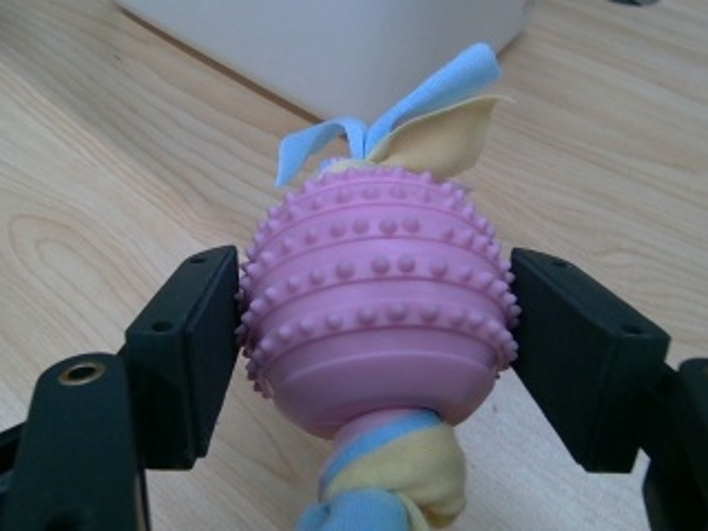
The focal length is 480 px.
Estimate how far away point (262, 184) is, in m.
0.231
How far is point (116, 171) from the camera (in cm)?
23.6
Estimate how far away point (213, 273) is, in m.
0.088
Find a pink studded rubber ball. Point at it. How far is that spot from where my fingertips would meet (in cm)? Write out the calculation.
Where the fingertips would meet: pixel (371, 293), depth ≈ 11.2 cm
Pink studded rubber ball: pixel (381, 315), depth ≈ 7.6 cm
Ahead = object depth - fingertip depth = 7.6 - 11.2 = -3.6 cm
Right of the fingertips ≈ -0.1 cm
Down from the fingertips ≈ 0.1 cm
Total distance = sqrt(ahead^2 + right^2 + down^2) = sqrt((-3.6)^2 + (-0.1)^2 + 0.1^2) = 3.6 cm
